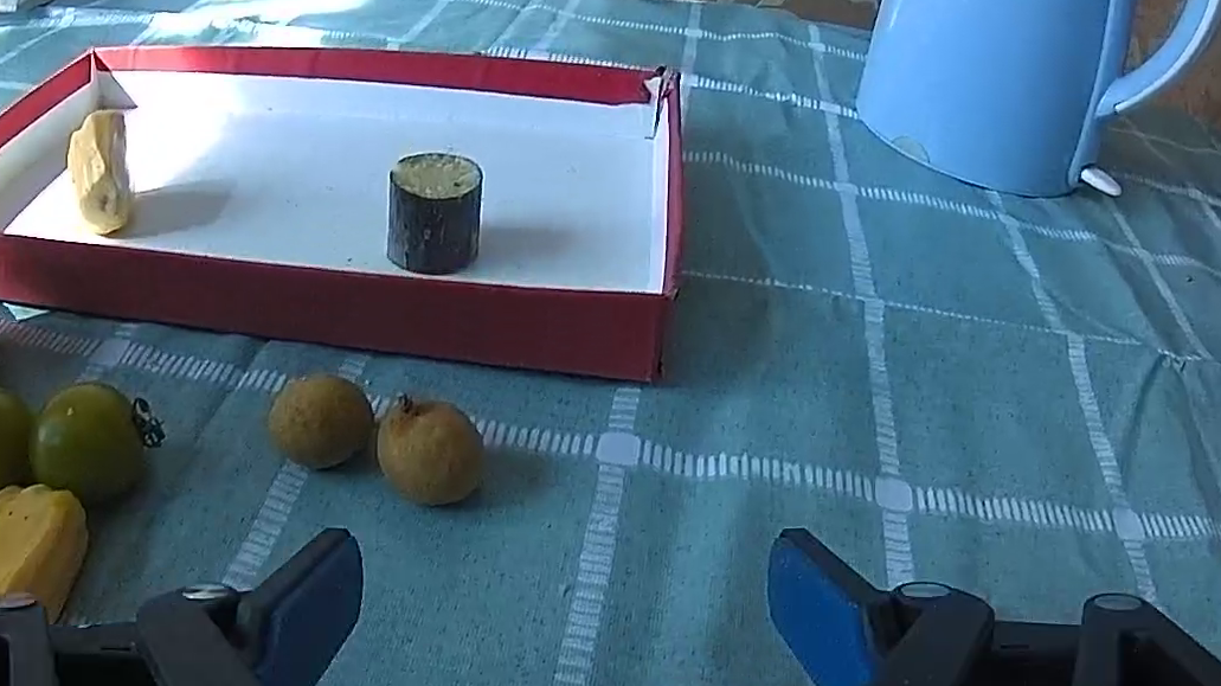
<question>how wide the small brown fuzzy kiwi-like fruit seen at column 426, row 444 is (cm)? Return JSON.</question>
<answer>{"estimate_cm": 2.9}</answer>
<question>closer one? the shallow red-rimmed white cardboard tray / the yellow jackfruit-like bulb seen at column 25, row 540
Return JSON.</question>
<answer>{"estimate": "yellow jackfruit-like bulb"}</answer>
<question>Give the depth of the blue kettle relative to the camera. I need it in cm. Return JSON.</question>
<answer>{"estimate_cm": 41.4}</answer>
